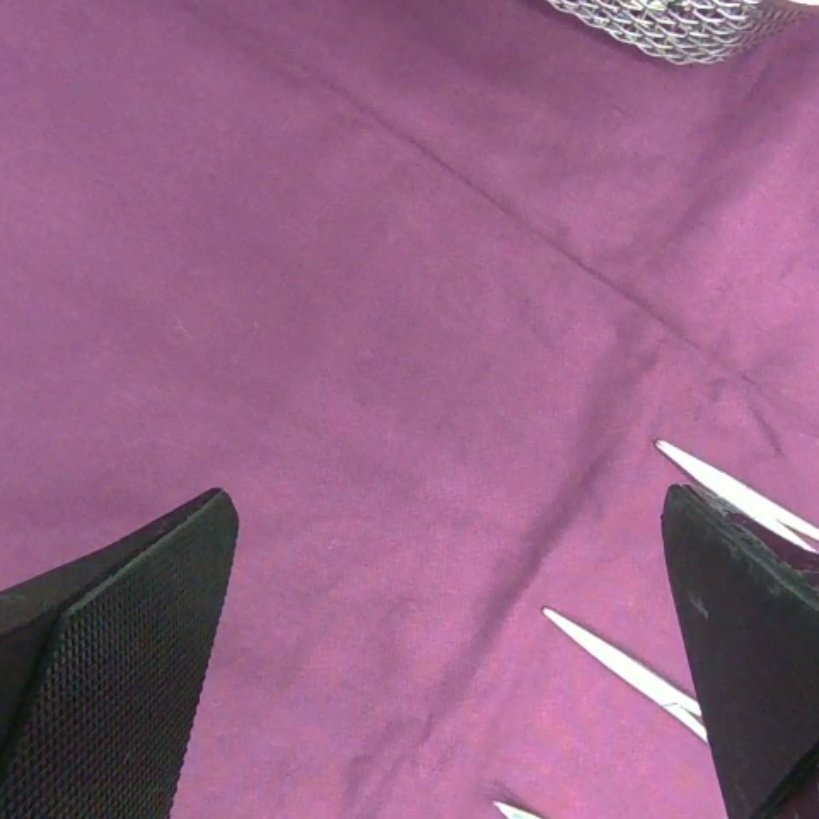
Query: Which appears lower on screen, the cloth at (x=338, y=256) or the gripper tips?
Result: In the picture, the gripper tips appear lower than the cloth at (x=338, y=256).
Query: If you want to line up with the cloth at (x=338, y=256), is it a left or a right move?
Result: From what I can see, left.
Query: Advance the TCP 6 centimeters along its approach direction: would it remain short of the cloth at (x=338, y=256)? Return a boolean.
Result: True
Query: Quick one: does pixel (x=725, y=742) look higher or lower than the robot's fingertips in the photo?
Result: Pixel (x=725, y=742) is lower in the photo.
